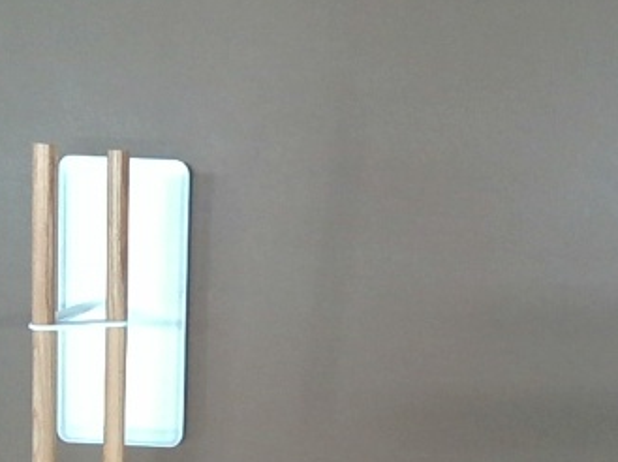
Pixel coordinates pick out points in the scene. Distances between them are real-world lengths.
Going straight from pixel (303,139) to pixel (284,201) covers 0.053 meters.
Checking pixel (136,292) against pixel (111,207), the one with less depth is pixel (111,207).
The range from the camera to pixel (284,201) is 0.618 meters.
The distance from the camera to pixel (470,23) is 0.614 meters.
